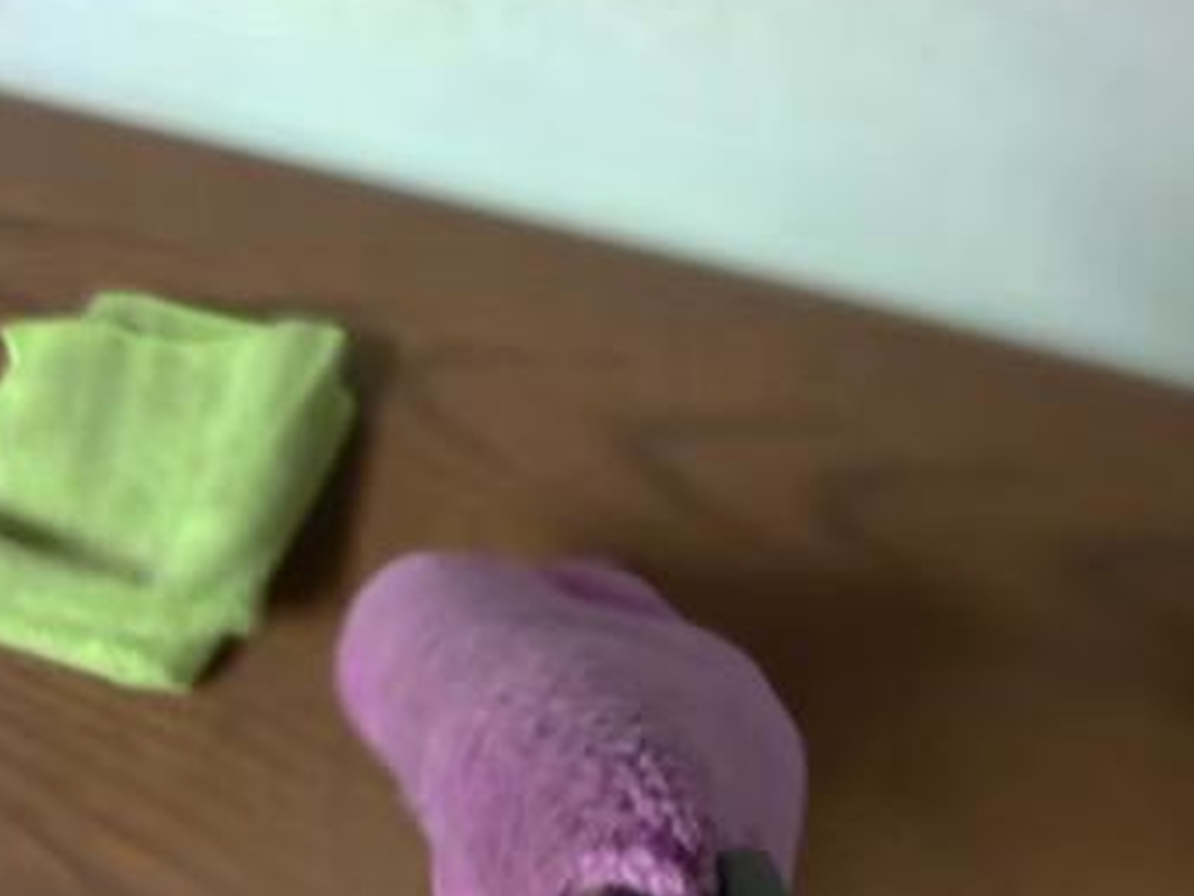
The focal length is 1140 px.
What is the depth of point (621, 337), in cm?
52.7
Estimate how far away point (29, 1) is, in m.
0.580
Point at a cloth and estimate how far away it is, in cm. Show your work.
Pixel: (103, 526)
Edge pixels: (10, 645), (176, 306)
Size in pixels = √((176 − 10)² + (645 − 306)²) = 377 px
Physical size ≈ 15.8 cm
Distance = focal length × physical size / size in pixels = 1140 × 15.8 / 377 = 47.8 cm
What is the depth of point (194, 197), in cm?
57.8
